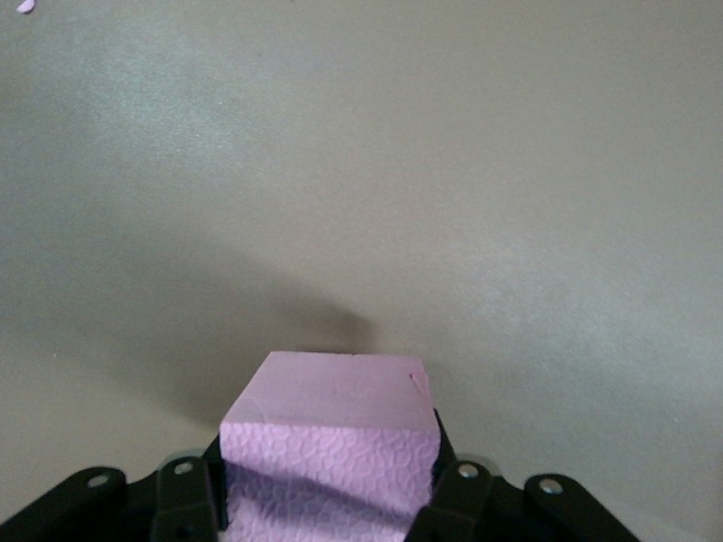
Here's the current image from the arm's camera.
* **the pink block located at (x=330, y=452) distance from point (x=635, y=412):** 7.0 inches.
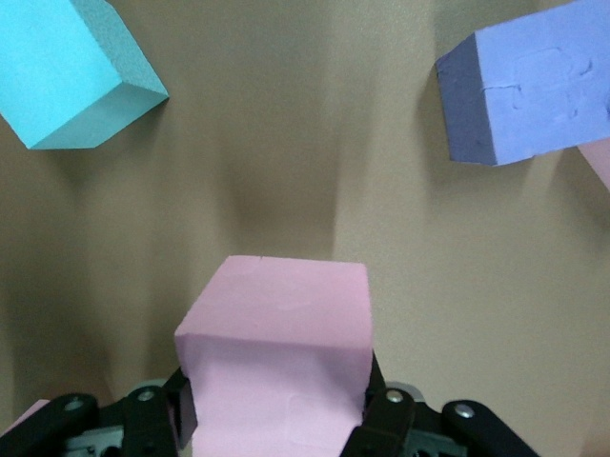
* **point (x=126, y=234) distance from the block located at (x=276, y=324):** 6.8 inches.
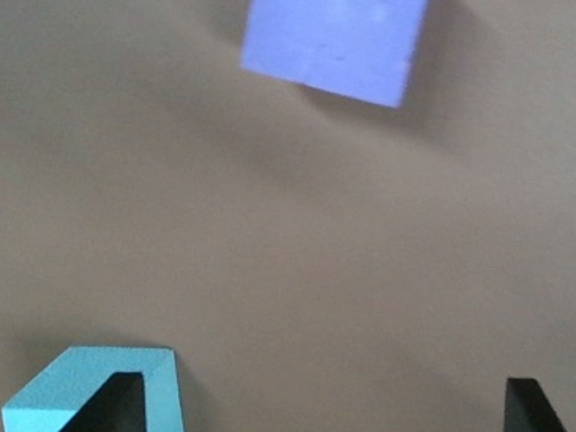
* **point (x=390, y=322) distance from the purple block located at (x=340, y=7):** 6.5 inches.
